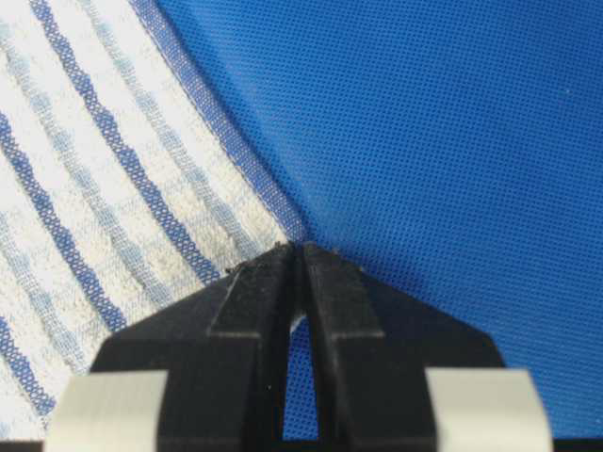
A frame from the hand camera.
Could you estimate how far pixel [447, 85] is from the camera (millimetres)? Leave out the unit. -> 167
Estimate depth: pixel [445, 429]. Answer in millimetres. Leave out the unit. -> 76
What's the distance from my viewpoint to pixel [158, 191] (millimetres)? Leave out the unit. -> 165
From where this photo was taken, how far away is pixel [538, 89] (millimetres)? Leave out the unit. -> 168
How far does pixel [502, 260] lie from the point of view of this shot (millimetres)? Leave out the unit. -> 160
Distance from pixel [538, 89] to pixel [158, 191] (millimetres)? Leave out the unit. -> 107
